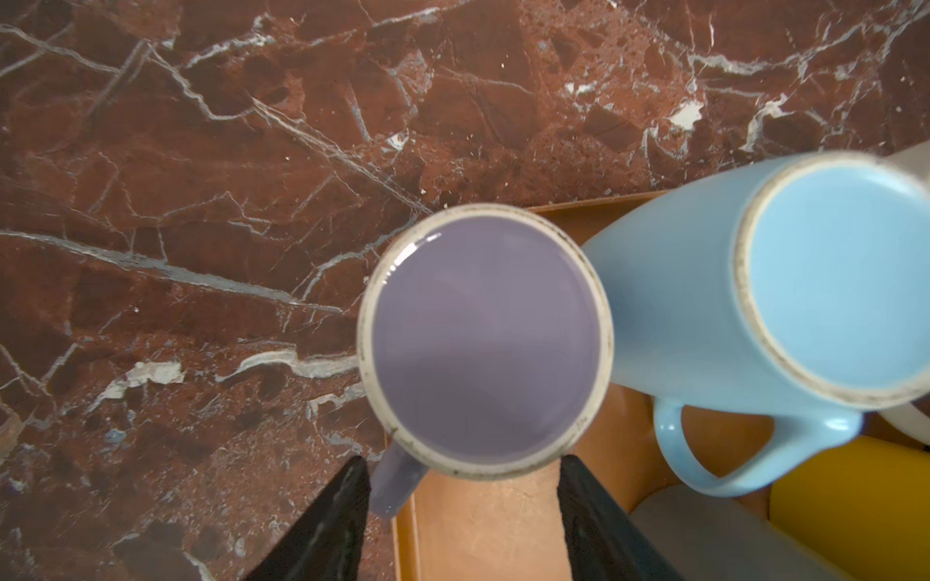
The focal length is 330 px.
Going by the picture, should the blue mug at 763,275 be shifted right or left to make it more off-centre? -> right
If the gripper were lined up over the lilac ceramic mug at 486,331 but meant to reach the blue mug at 763,275, which way should it shift in the image, right or left? -> right
